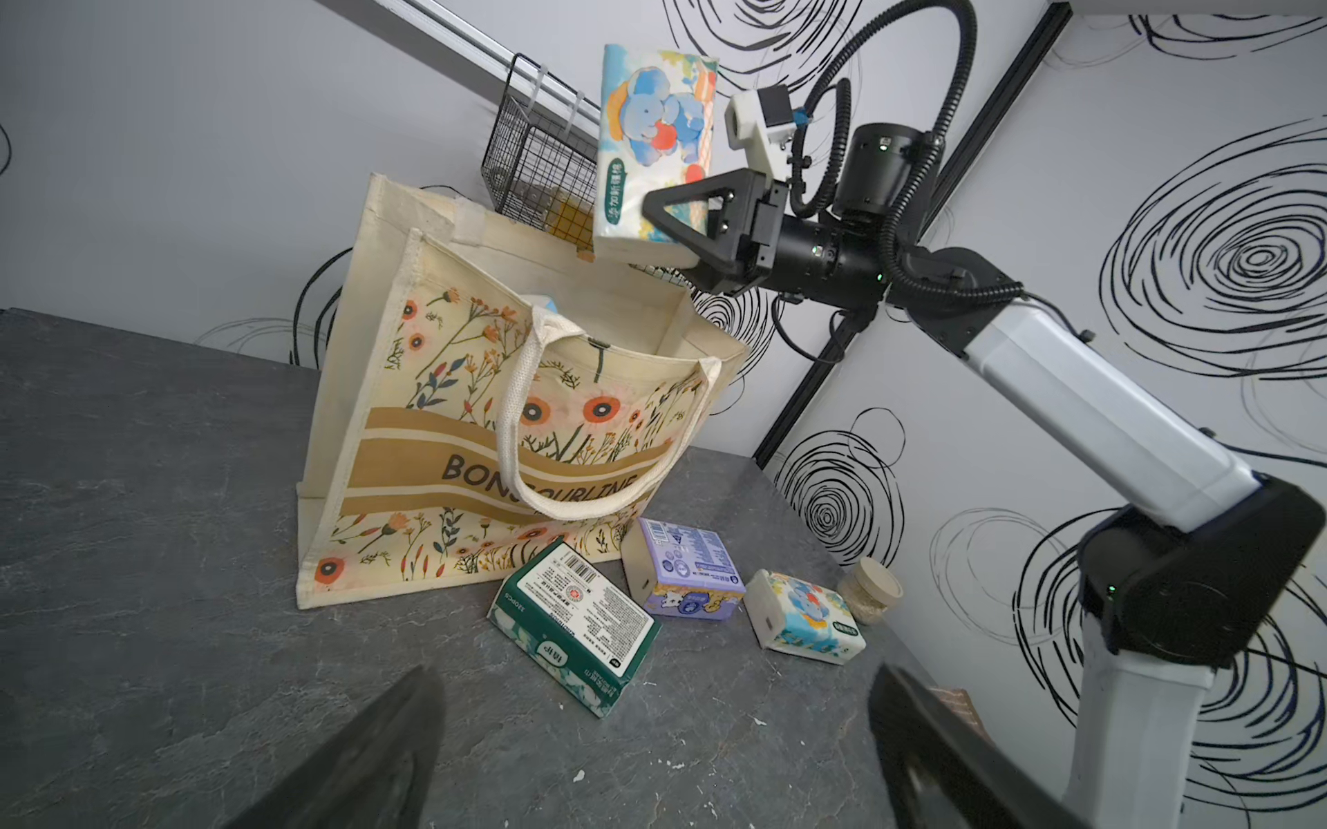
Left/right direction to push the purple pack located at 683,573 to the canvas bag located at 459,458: left.
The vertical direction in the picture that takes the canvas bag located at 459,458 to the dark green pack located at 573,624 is down.
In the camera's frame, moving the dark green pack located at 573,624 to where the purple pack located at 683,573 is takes 10.5cm to the right, 0.4cm up and 12.8cm forward.
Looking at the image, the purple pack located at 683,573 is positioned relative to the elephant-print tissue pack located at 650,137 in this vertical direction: down.
